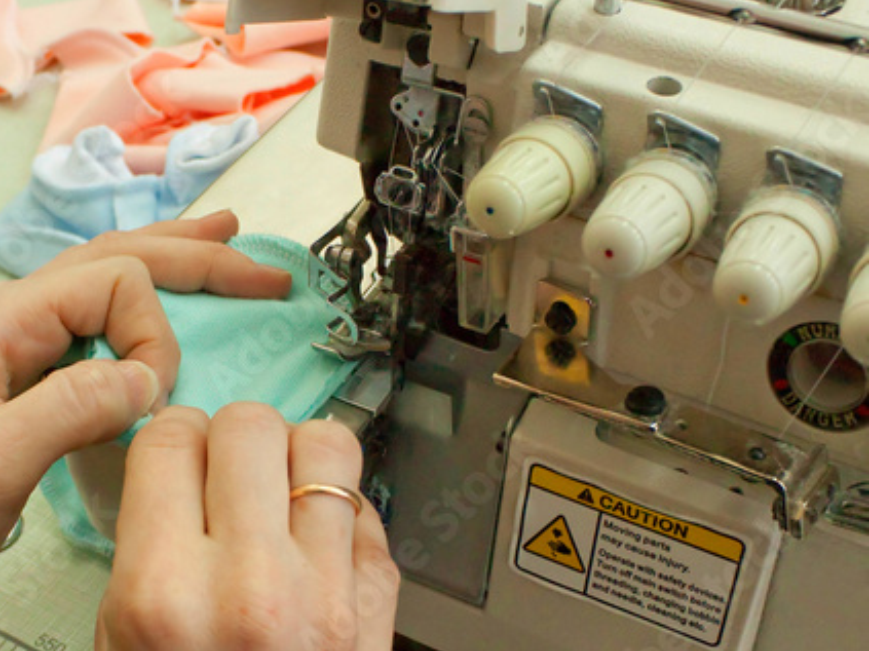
[request] Please report the distance between the lens and the caution label at (627, 555). Give it in metres. Number only.
[reply] 0.570
[request] How far away from the viewer does the silver metal bracket at (676, 428) sit? Give it in metres. Number only.
[reply] 0.546
[request] Distance of the surface at (290, 189) from the lens? Give it in metres. Number only.
[reply] 0.815
[request] For this image, is the camera closer to the surface at (843, 72) or not, when compared with the surface at (286, 313)? (yes/no)
[reply] Yes.
[request] What distance is the surface at (584, 461) from the camera at? Give it in metres. Number only.
[reply] 0.562
